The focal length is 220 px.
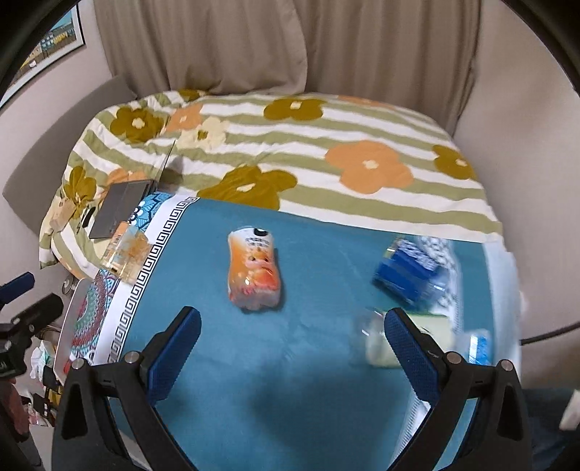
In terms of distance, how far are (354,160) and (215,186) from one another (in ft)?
1.48

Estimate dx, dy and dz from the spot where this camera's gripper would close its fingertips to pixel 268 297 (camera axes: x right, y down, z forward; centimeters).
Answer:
(-2.4, 1.8, 10.5)

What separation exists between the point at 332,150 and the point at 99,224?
85.3 cm

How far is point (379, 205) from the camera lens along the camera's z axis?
0.57 m

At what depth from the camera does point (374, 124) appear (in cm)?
77.0

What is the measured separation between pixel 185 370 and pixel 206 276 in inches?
5.14

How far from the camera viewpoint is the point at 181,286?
0.930 ft

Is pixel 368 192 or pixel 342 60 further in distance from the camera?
pixel 342 60

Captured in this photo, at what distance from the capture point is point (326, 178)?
632 mm

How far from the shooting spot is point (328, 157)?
67.7 centimetres

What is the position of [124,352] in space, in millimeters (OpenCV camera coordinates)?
(-240, 153, 230)

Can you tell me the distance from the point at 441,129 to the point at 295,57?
2.667ft

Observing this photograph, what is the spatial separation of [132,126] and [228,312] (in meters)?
1.12

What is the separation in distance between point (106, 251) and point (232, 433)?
30.2cm

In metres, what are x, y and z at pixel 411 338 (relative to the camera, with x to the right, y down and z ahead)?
(0.052, 0.040, 0.080)

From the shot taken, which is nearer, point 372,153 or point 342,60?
point 372,153

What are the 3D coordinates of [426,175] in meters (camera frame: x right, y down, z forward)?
(0.460, -0.241, 0.623)

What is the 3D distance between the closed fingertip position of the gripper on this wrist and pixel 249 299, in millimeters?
115

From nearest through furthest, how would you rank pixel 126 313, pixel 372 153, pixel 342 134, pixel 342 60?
pixel 126 313
pixel 372 153
pixel 342 134
pixel 342 60

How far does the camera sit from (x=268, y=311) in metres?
0.26

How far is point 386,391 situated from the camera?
0.20 m

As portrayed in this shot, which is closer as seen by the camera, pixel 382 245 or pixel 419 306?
pixel 419 306

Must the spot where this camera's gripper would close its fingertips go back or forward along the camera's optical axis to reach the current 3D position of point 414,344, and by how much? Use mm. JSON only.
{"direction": "back", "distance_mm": 53}

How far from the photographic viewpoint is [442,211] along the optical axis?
0.53 m

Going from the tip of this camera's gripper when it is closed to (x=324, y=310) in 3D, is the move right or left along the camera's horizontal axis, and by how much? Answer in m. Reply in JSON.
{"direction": "right", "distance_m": 0.041}

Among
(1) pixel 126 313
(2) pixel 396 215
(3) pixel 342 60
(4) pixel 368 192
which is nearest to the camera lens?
(1) pixel 126 313

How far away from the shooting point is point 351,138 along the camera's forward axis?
72.2cm
